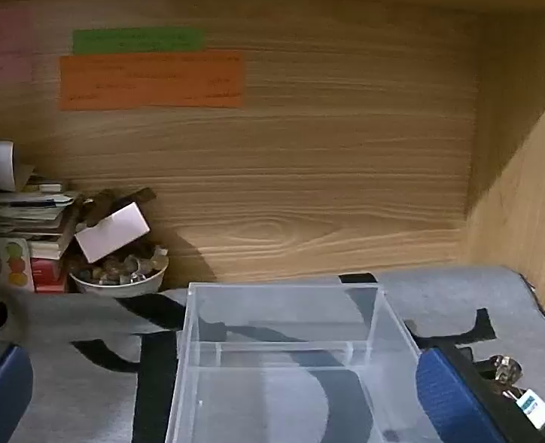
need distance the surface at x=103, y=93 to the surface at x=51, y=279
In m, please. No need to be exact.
Close to 0.21m.
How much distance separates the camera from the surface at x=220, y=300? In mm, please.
About 373mm from the camera.
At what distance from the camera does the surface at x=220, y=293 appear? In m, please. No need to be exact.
Estimated at 0.37m.
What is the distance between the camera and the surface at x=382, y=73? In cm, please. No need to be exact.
Somewhere near 54cm.
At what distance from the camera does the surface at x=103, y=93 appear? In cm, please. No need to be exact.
Roughly 47cm from the viewpoint.
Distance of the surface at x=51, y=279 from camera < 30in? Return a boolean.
true
